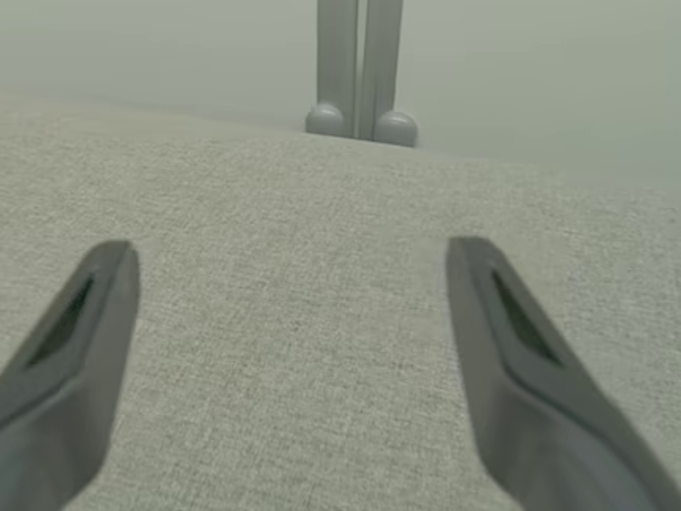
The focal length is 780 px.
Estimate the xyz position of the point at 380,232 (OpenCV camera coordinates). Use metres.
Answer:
(0.018, -0.010, 0.351)

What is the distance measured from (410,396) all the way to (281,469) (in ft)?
0.17

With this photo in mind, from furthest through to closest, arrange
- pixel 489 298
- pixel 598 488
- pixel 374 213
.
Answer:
pixel 374 213, pixel 489 298, pixel 598 488

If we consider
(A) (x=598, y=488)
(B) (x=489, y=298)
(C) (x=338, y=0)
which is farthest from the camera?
(C) (x=338, y=0)

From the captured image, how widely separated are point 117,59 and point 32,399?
754 millimetres

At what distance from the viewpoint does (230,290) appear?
30.8cm

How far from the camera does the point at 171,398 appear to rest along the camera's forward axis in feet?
0.86

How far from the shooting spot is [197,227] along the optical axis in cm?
34.4

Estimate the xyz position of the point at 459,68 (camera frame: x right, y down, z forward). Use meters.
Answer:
(0.108, -0.169, 0.707)

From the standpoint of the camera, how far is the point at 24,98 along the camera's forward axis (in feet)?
1.56

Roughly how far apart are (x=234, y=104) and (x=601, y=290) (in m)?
0.53

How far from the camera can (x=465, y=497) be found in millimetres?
238

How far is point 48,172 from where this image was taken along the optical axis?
381 millimetres

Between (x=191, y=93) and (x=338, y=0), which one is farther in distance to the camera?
(x=191, y=93)

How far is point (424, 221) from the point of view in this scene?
360mm

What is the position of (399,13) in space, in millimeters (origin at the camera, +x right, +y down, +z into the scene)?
(54, -216, 689)

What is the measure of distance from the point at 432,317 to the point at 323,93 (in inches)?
19.11

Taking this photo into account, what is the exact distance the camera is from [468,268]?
0.10m

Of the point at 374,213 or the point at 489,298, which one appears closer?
the point at 489,298

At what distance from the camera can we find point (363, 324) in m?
0.30

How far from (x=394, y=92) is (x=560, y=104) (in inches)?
5.82

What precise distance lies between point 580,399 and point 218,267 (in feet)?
0.81

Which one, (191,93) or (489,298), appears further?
(191,93)
